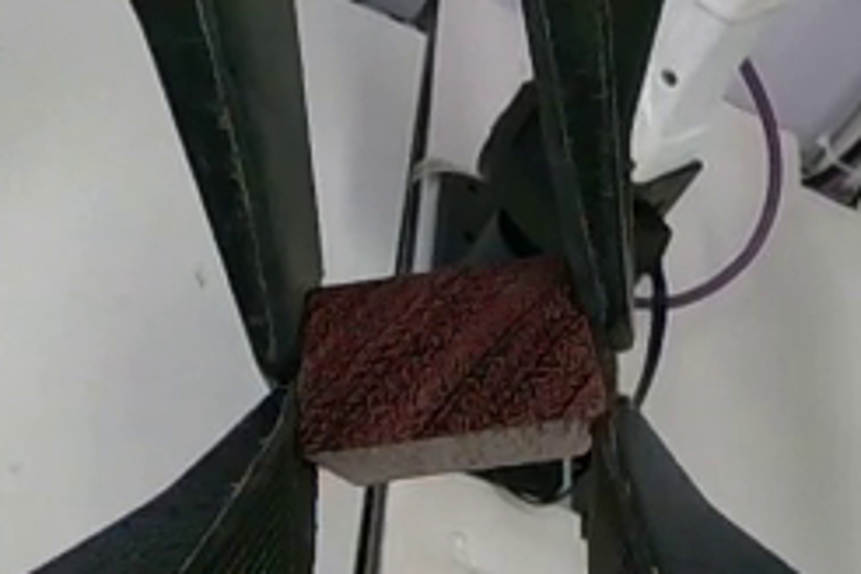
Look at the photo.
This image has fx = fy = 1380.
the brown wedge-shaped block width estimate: 3.0 cm
